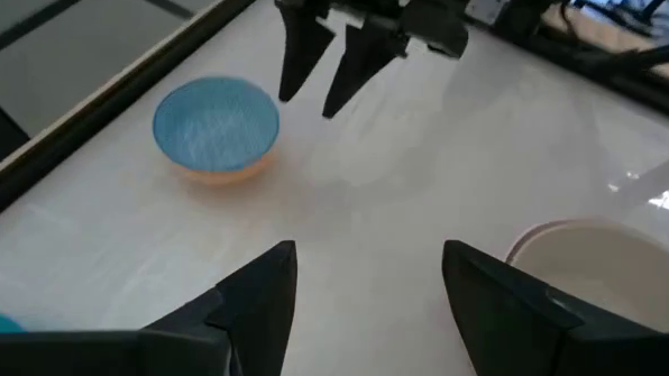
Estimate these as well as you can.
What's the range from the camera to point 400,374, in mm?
around 328 millimeters
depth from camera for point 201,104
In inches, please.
around 15.3 inches
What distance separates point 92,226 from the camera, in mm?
around 350 millimeters
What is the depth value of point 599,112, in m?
around 0.572 meters
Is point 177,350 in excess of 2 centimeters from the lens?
yes
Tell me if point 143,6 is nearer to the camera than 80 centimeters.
no
